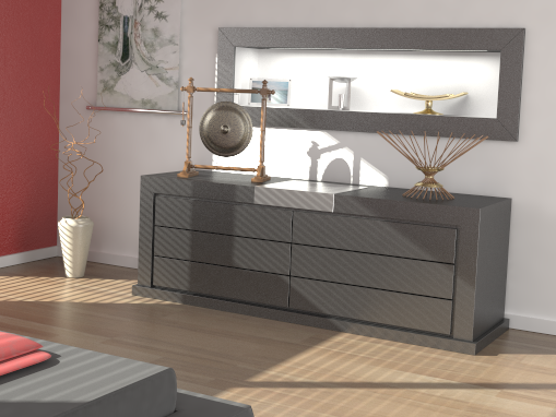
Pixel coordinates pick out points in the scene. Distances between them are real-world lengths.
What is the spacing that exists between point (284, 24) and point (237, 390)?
2.20 metres

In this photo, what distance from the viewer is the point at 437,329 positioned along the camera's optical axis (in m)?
4.15

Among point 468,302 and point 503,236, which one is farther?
point 503,236

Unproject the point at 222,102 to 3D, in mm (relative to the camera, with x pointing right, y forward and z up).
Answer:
(-277, 4775, 528)

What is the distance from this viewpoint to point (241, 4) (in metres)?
5.06

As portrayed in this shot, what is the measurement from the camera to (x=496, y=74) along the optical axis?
15.6 feet

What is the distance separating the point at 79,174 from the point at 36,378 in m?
3.31

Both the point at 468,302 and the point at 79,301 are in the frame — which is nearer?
the point at 468,302

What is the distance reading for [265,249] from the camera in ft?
14.7

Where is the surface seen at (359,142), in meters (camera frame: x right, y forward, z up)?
(0.40, 4.83, 0.33)

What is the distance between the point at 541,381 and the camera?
3754mm

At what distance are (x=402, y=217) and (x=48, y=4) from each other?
2.60m

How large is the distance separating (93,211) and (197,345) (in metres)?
1.90

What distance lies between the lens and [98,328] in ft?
13.7

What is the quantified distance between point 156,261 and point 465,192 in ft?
5.01

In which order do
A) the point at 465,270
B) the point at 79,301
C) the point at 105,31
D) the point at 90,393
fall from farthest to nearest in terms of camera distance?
the point at 105,31, the point at 79,301, the point at 465,270, the point at 90,393

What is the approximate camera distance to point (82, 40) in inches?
219

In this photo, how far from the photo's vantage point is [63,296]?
475cm

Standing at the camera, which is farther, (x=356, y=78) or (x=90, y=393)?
(x=356, y=78)

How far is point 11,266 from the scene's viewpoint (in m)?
5.41

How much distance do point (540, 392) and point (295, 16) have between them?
2272 millimetres

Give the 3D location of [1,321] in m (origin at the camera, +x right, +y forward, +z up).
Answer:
(-1.22, 4.21, -0.50)

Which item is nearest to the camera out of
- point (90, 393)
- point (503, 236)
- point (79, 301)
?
point (90, 393)
